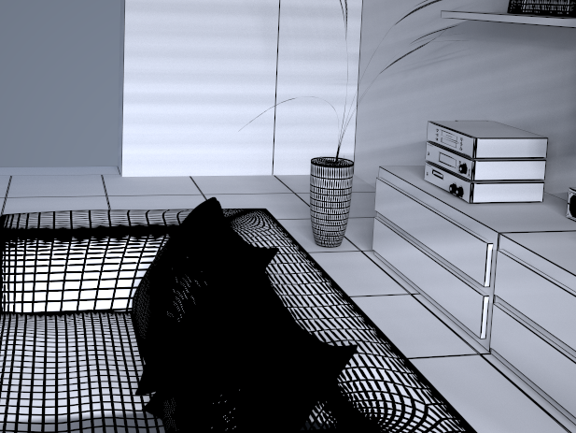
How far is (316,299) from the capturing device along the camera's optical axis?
6.68 feet

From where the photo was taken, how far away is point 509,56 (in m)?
3.94

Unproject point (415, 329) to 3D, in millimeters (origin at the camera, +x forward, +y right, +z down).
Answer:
(3335, 490, 428)

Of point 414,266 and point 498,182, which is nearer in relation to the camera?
point 498,182

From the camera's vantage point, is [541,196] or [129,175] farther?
[129,175]

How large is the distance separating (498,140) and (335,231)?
1106 millimetres

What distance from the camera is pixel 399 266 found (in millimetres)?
3866

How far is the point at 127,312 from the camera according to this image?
2.55 metres

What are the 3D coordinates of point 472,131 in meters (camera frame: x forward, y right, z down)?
(3.51, 0.78, -0.36)

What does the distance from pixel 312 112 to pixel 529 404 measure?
334cm

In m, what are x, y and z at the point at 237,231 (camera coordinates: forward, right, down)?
(2.53, -0.15, 0.04)

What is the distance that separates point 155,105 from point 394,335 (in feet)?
9.34

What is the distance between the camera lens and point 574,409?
104 inches

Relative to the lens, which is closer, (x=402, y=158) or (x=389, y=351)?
(x=389, y=351)

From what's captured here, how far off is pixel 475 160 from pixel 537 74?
0.65m

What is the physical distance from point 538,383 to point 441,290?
70cm

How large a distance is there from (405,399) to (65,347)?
1071 mm

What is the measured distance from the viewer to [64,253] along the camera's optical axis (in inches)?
97.1

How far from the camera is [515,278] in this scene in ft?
9.58

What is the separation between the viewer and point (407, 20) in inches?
197

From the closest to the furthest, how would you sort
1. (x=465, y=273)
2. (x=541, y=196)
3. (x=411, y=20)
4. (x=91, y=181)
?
(x=465, y=273) < (x=541, y=196) < (x=411, y=20) < (x=91, y=181)

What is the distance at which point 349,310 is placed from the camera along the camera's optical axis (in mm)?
1971

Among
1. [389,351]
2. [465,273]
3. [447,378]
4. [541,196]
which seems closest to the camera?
[389,351]
